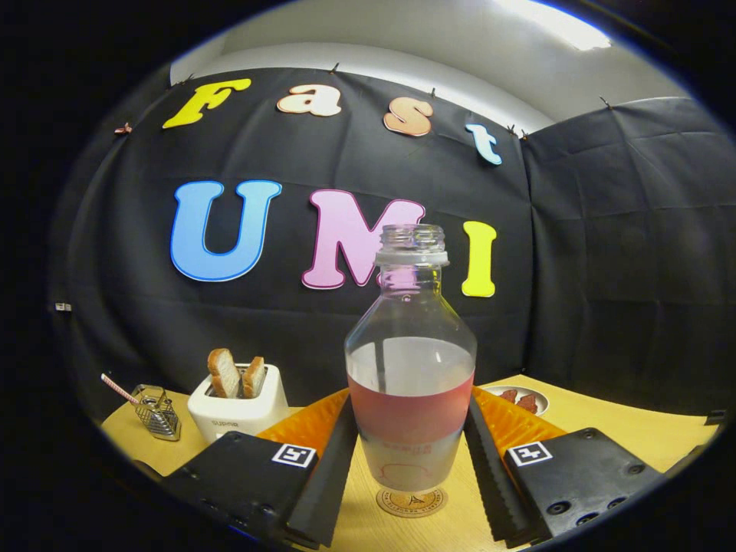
**depth of the spot at (361, 405)
Give it in millimeters. Return JSON.**
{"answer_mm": 103}

**Say which is more distant from the camera: the small plate at (527, 399) or the spot at (612, 392). Return JSON.**
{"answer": "spot at (612, 392)"}

**Checking: how far is the spot at (424, 296) from the white toaster at (240, 411), in millimeters? Return JSON.**
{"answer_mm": 273}

**Is the spot at (537, 162) further back in the scene than the white toaster at (240, 411)? Return JSON.**
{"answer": true}

**Along the viewing direction, how far away is the spot at (489, 289), in millimeters? Return JSON.**
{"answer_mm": 837}

